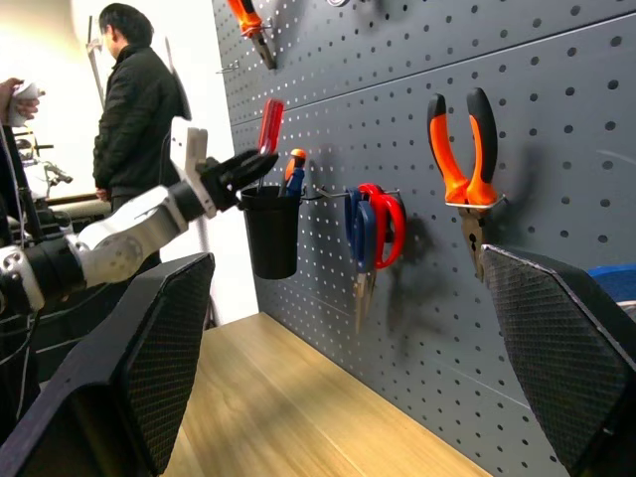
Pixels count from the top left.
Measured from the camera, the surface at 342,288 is 55.9 cm away.
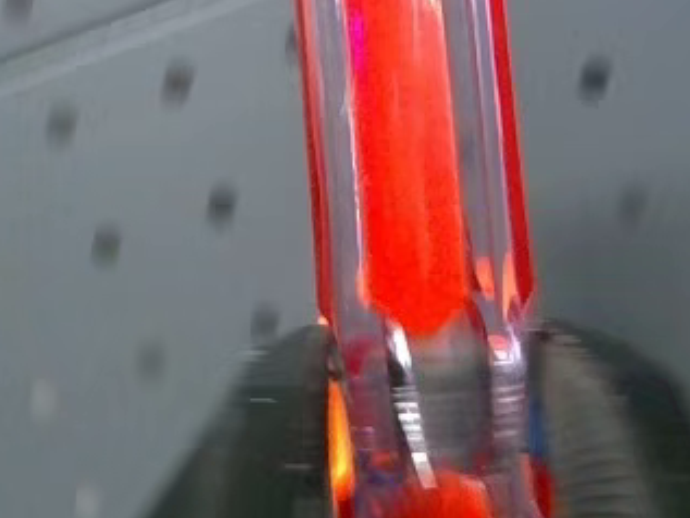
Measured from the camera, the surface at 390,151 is 9.2 cm away.
